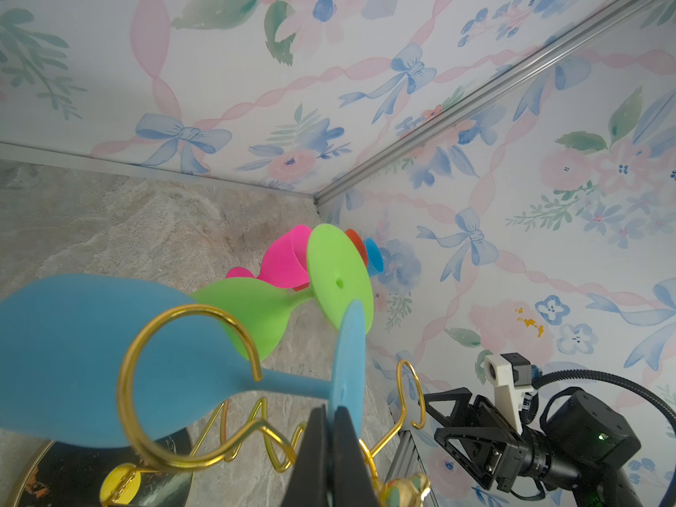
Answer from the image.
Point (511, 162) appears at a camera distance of 70 cm.
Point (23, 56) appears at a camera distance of 26 cm.
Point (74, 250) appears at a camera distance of 32 cm.
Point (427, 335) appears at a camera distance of 81 cm.
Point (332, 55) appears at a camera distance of 42 cm.
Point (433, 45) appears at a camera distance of 49 cm.
